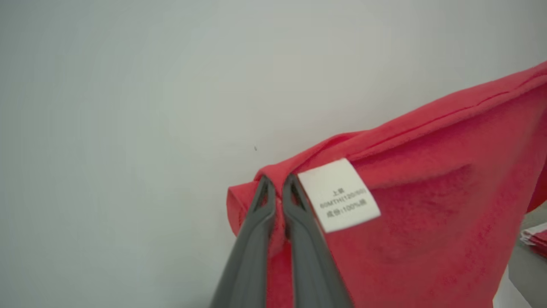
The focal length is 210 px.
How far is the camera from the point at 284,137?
0.35 metres

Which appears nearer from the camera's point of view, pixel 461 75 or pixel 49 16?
pixel 49 16

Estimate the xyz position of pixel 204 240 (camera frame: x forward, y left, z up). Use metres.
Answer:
(0.372, 0.124, -0.138)

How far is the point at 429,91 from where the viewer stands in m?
0.37

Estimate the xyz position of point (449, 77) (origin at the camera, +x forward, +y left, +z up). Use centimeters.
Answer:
(36.8, -31.9, 15.6)

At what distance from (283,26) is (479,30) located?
378 mm

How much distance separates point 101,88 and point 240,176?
0.22m

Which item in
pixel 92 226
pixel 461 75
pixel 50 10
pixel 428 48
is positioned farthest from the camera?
pixel 461 75

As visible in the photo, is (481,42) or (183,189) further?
(481,42)

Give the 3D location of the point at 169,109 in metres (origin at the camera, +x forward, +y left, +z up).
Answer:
(0.275, 0.138, 0.071)

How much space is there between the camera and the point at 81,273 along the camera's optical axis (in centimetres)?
31.8

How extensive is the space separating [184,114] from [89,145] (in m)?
0.12

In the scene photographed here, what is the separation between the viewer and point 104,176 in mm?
280

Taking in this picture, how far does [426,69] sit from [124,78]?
45.6 centimetres

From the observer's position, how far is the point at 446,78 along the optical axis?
36.8 cm

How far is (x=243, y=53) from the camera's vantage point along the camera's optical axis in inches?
10.62

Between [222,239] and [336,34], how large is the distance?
38.3 cm

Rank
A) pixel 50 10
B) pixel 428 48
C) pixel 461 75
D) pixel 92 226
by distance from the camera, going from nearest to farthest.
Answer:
1. pixel 50 10
2. pixel 92 226
3. pixel 428 48
4. pixel 461 75

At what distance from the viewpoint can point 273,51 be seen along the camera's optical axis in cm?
28.0

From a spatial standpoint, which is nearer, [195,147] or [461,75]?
[195,147]

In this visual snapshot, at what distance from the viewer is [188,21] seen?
24.2 cm

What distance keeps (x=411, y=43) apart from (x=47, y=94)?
513mm

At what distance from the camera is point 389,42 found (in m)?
0.33
